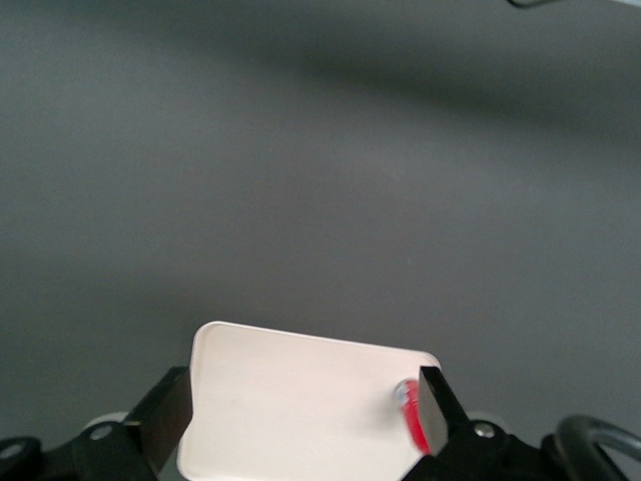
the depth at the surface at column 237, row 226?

577 millimeters

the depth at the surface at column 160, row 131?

557 millimeters

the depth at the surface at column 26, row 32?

534 millimeters

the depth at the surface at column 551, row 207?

597 millimeters

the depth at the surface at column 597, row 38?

572 millimeters

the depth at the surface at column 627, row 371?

634 millimeters

